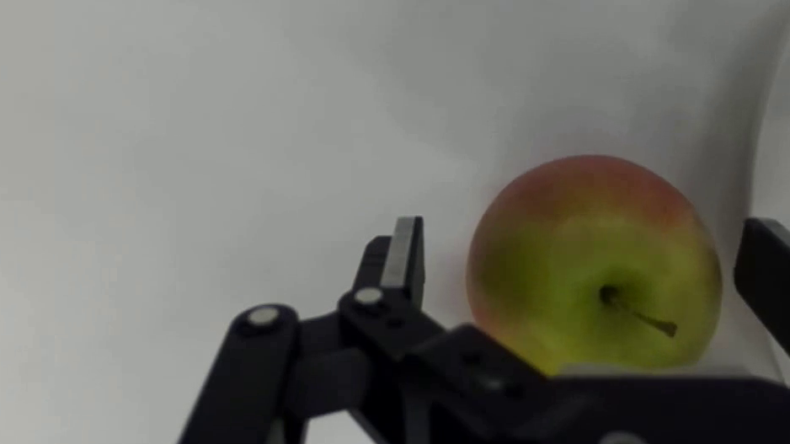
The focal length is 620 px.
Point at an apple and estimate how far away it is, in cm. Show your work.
Location: (573, 242)
Edges: (466, 266), (719, 262)
Apparent size = sqrt((719 - 466)^2 + (266 - 262)^2) = 253 px
Physical size ≈ 6.7 cm
Depth = focal length * physical size / apparent size = 620 * 6.7 / 253 = 16.4 cm
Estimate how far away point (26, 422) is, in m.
0.211
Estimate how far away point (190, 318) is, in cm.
21.0
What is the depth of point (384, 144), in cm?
20.8
